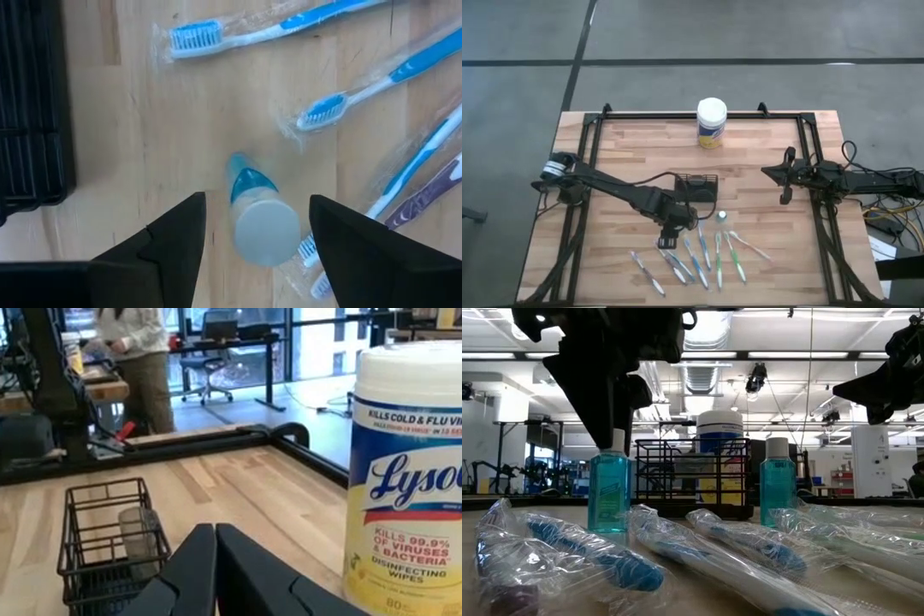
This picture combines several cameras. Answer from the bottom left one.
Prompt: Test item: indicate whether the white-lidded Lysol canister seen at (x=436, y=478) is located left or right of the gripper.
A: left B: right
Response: B

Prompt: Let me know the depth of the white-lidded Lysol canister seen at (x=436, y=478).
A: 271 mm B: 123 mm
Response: A

